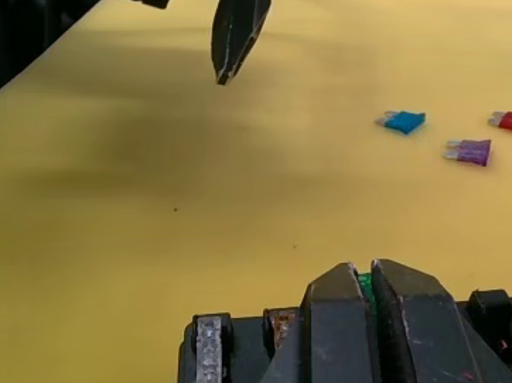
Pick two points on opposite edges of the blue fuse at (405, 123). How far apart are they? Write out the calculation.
Real size ≈ 2.0 cm
Endpoints: (378, 123), (422, 123)
Size in pixels = 422 − 378 = 44 px
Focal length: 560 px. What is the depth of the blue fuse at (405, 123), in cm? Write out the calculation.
Depth = focal length × real size ÷ size in pixels = 560 × 2.0 ÷ 44 = 25.5 cm
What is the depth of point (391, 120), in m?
0.254
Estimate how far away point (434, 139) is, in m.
0.246
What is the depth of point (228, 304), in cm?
15.9
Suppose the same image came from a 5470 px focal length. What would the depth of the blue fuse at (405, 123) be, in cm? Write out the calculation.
Depth = focal length × real size ÷ size in pixels = 5470 × 2.0 ÷ 44 = 248.6 cm
